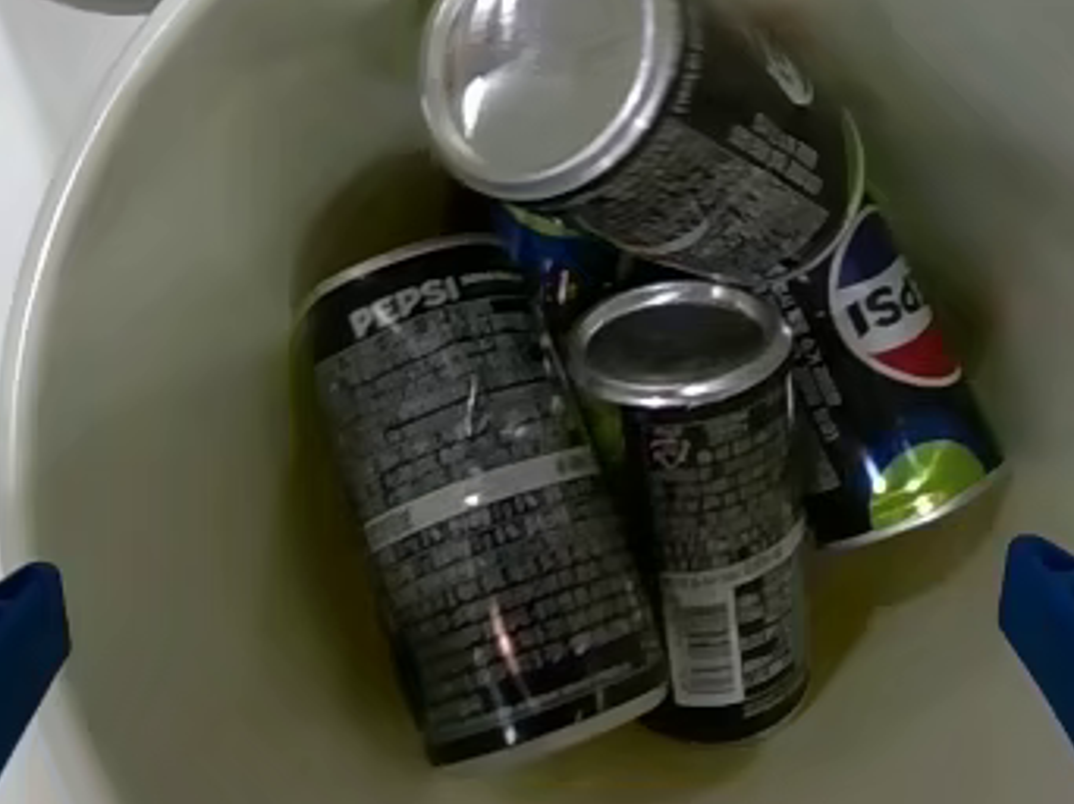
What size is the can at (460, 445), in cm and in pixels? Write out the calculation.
Actual size ≈ 10.4 cm
Edges: (395, 251), (560, 745)
Size in the image = √((560 − 395)² + (745 − 251)²) = 521 px
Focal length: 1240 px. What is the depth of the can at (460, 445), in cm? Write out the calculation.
Distance = focal length × actual size ÷ size in the image = 1240 × 10.4 ÷ 521 = 24.8 cm
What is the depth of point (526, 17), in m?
0.227
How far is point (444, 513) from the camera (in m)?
0.252
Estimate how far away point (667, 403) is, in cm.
25.8
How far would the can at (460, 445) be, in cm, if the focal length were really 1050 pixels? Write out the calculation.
Distance = focal length × actual size ÷ size in the image = 1050 × 10.4 ÷ 521 = 21.0 cm
